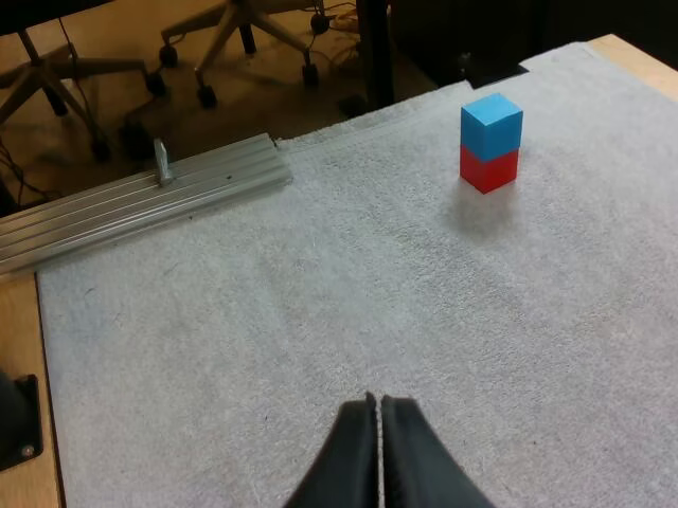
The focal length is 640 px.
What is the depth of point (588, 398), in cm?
44.8
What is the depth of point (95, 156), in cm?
201.7
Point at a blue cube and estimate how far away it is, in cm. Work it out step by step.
Location: (491, 121)
Opposite edges: (461, 139), (523, 114)
Span in the image = sqrt((523 - 461)**2 + (139 - 114)**2) = 67 px
True span ~ 5.8 cm
Depth = focal length * true span / span in the image = 640 * 5.8 / 67 = 55.4 cm
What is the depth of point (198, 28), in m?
2.34
